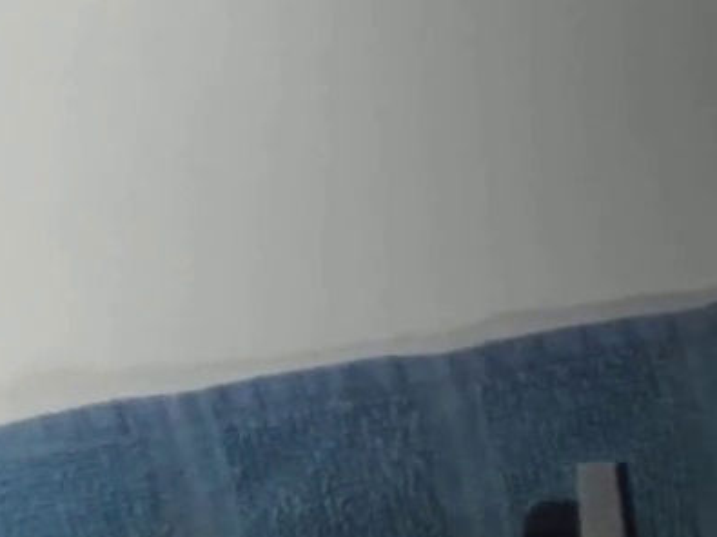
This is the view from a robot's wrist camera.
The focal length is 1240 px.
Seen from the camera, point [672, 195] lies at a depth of 9.1 in.
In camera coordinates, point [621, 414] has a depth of 9.2 in.
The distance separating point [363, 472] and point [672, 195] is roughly 3.1 in.
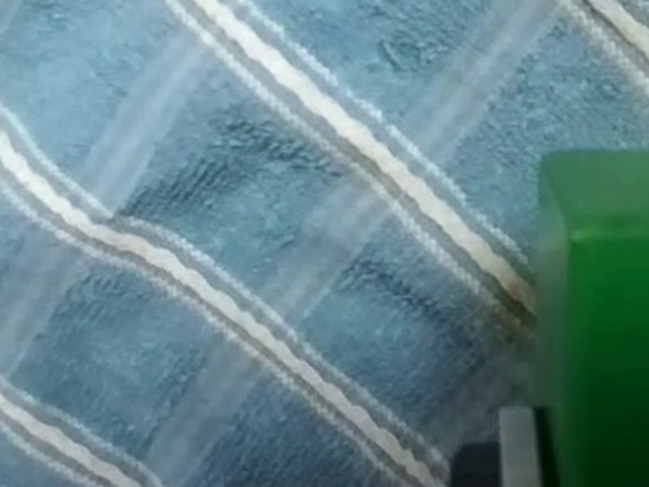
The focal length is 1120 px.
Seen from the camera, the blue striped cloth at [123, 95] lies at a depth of 10.4 in.
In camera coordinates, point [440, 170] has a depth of 9.6 in.
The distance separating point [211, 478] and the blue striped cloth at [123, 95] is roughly 3.8 in.
